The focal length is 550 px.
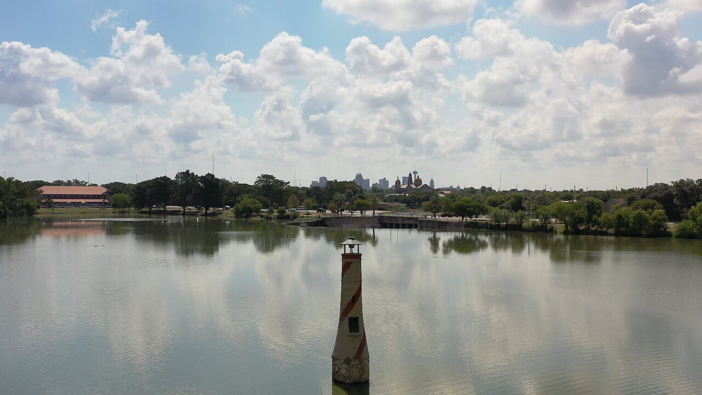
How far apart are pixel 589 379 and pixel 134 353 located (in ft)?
62.6

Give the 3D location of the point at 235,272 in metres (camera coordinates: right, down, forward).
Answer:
(-9.63, 6.24, 45.69)

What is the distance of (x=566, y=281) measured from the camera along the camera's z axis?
1678 inches

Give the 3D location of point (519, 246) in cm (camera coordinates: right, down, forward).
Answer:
(2104, 614, 6856)

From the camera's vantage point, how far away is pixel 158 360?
2320 cm

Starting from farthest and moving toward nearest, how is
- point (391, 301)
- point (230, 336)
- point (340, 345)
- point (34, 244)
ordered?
point (34, 244) → point (391, 301) → point (230, 336) → point (340, 345)

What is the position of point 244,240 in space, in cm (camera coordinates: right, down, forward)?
(-1436, 572, 7375)

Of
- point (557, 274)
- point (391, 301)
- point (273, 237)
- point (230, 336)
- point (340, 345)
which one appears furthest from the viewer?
point (273, 237)

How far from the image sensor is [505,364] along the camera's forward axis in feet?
75.6

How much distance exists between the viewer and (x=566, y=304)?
34281 millimetres

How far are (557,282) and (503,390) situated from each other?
78.1 feet

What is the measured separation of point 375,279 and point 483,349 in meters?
18.4

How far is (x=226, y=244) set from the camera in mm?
67062

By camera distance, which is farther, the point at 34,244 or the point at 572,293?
the point at 34,244

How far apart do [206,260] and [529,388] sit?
38047mm

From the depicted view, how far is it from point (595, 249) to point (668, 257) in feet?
29.2

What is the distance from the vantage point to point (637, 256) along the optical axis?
56.3 metres

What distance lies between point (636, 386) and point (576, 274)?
25.9m

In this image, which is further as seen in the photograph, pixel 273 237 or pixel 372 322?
pixel 273 237

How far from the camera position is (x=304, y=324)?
93.5ft

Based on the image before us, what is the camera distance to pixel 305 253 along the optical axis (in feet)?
198

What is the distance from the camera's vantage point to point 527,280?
142 feet

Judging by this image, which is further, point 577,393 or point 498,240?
point 498,240
